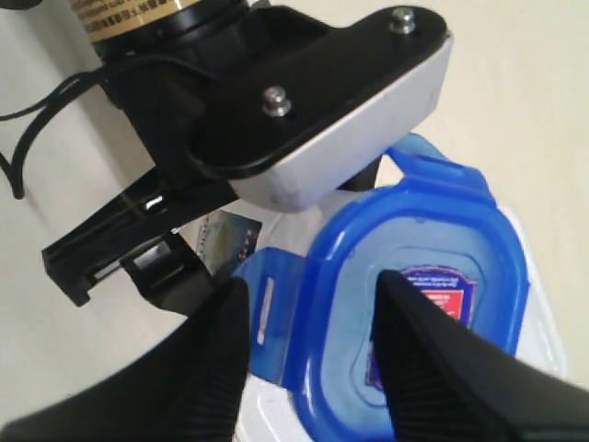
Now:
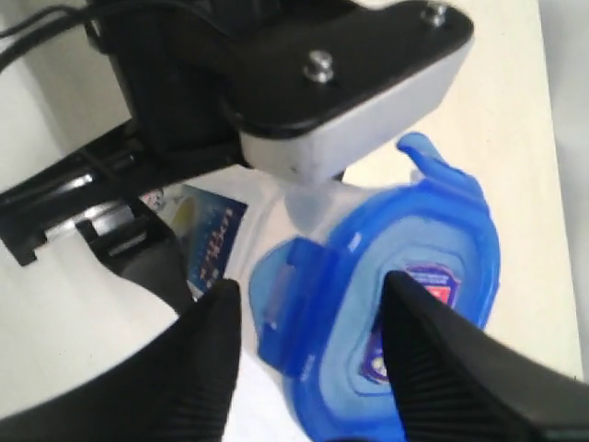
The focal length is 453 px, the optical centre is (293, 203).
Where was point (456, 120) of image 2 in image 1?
[549, 88]
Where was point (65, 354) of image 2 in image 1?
hidden
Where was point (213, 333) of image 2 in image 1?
on the gripper
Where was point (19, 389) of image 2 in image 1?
hidden
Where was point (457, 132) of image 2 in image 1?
[551, 102]
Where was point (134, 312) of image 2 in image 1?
hidden
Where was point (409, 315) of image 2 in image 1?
on the gripper
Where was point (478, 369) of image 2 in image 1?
on the gripper
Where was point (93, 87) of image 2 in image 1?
hidden
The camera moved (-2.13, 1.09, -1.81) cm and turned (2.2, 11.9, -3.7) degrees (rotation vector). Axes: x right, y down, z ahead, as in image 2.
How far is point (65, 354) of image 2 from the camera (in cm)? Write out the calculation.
Match in image 1: hidden, so can't triangulate
Depth by eye ≈ 24.8 cm
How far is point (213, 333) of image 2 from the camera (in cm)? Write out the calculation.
Match in image 1: it moves with the camera, so can't triangulate
Depth by eye ≈ 8.6 cm
